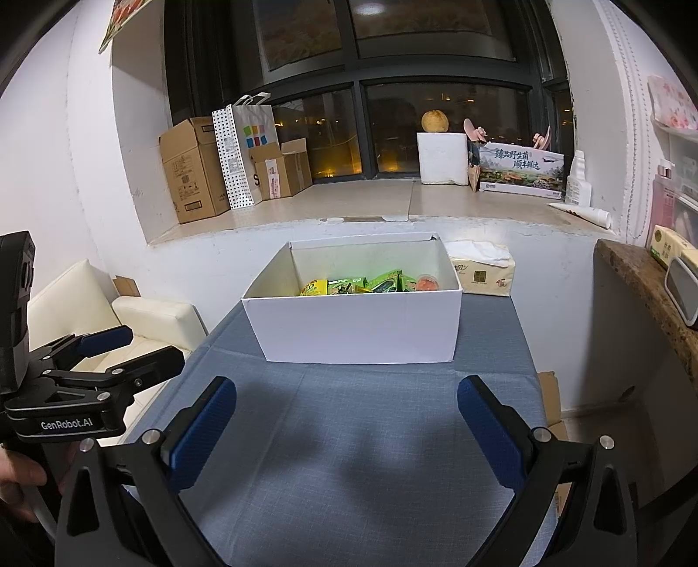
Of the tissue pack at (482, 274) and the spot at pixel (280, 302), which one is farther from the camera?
The tissue pack at (482, 274).
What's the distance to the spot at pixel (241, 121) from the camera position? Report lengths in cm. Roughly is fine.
74 cm.
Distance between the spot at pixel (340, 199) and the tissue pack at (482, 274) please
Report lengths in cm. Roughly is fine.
45 cm.
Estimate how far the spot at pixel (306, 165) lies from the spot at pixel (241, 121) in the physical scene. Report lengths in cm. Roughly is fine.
33 cm.
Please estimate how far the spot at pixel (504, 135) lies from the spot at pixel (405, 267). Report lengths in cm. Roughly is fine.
81 cm.
